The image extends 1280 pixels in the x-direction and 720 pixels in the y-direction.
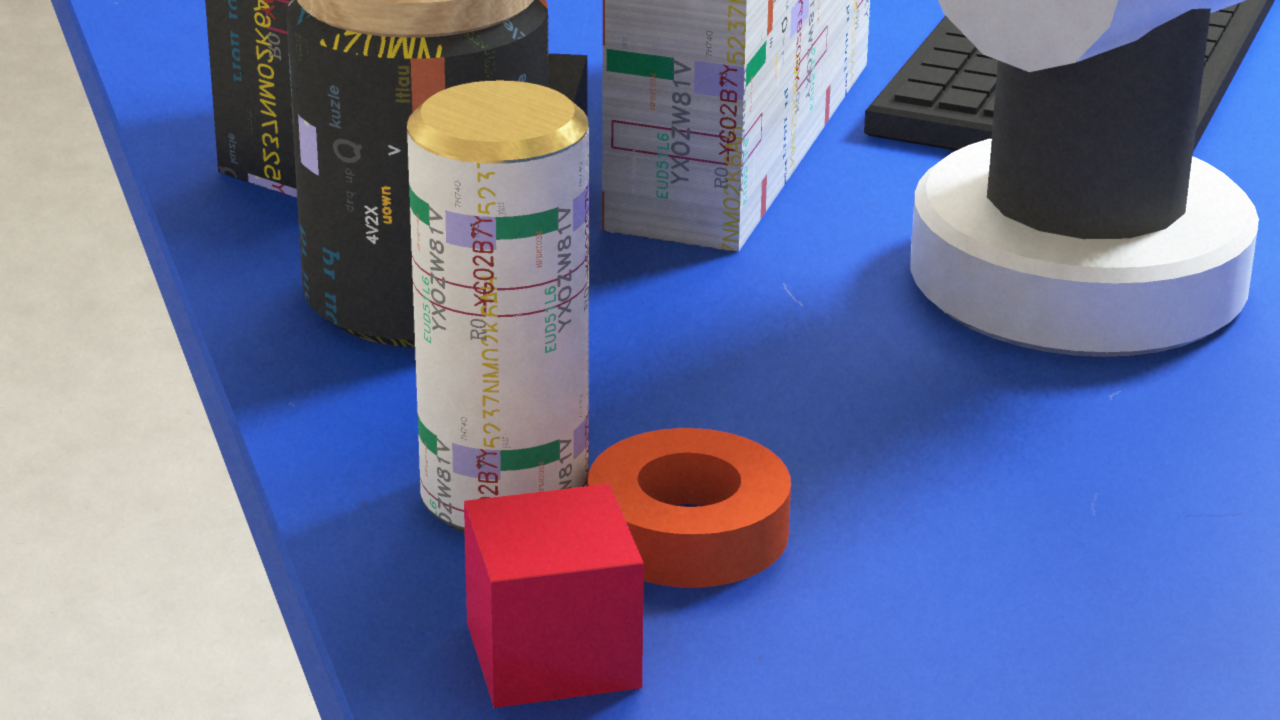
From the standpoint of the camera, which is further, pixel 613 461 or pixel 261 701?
pixel 261 701

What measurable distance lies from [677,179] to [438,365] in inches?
8.66

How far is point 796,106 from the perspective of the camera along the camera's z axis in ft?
3.352

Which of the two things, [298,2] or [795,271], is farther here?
[795,271]

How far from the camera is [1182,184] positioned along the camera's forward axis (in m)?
0.914

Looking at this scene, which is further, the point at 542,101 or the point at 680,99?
the point at 680,99

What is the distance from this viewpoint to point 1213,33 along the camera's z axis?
3.700 feet

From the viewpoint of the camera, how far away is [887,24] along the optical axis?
1.180 m

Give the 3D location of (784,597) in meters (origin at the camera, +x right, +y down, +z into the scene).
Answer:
(0.043, 0.071, 0.770)

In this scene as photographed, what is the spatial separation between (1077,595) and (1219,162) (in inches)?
13.09

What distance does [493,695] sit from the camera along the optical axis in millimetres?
717

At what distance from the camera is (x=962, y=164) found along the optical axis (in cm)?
96.0

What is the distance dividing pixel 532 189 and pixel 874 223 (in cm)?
28.6

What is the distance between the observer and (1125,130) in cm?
88.6

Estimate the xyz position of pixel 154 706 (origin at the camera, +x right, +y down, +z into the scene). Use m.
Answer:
(-0.409, 0.292, 2.169)

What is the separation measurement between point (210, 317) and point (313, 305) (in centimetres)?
3.9

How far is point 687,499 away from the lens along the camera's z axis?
2.671 ft
